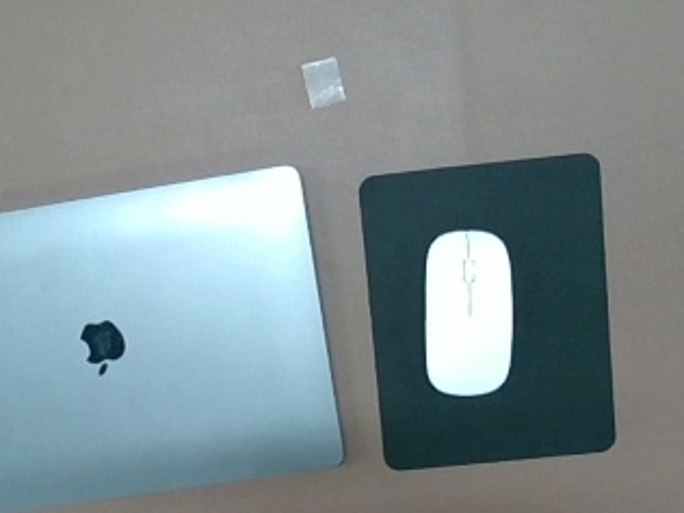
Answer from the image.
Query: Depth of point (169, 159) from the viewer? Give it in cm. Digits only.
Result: 58
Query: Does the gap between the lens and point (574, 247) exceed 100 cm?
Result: nope
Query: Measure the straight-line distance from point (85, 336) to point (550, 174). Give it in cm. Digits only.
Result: 34
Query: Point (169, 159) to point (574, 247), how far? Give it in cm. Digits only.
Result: 28
